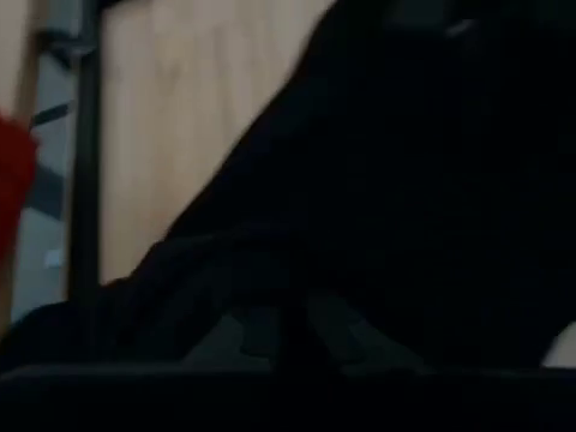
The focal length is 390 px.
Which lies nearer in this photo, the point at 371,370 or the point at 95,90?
the point at 371,370

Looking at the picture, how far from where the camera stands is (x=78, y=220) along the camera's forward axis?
323mm

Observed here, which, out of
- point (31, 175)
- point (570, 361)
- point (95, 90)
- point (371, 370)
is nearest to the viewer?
point (371, 370)

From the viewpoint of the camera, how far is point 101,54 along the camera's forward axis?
405 millimetres

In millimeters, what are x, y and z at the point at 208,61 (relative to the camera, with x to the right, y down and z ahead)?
(-76, -146, 364)

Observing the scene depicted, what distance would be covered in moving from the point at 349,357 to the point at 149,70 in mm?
389

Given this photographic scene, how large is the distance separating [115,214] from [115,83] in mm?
147

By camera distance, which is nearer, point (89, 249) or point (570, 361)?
point (570, 361)

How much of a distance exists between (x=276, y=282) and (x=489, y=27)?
249 millimetres

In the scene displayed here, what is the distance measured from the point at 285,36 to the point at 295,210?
171mm

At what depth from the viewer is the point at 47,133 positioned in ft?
1.169

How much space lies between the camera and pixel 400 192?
11.01 inches

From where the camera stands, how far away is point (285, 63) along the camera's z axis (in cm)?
34.2

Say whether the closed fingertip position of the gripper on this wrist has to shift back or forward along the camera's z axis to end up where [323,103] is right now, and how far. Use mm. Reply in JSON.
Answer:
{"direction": "forward", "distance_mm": 198}

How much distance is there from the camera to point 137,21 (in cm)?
40.8

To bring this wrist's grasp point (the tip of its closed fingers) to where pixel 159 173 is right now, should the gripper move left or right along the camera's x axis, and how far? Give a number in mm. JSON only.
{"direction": "left", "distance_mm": 114}

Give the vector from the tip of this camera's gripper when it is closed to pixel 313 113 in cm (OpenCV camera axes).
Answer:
(1.9, -10.0, 19.7)

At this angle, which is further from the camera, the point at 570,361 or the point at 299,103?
the point at 299,103

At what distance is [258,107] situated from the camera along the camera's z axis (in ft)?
1.091

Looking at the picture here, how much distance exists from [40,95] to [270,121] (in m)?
0.252

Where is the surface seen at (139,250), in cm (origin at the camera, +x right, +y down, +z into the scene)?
(-12.3, 2.8, 31.2)

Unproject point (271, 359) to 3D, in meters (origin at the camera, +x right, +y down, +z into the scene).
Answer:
(-0.003, 0.022, 0.060)

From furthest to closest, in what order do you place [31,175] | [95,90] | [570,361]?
[95,90] > [31,175] > [570,361]

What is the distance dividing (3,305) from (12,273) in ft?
0.089

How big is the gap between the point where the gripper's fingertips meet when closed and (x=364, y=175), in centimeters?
19.3

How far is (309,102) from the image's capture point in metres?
0.309

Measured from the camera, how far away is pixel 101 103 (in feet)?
1.245
